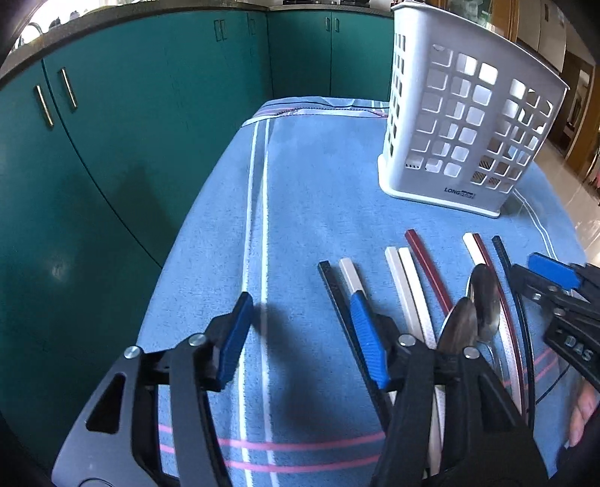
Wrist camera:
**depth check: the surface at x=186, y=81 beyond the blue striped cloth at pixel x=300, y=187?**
yes

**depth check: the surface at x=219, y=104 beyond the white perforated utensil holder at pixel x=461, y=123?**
yes

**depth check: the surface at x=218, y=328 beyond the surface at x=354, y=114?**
no

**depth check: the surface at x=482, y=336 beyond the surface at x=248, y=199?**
no

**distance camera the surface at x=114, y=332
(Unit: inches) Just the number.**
15.4

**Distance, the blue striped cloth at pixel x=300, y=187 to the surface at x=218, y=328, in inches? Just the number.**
5.5

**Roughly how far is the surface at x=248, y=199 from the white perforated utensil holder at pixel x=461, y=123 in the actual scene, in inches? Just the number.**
7.0

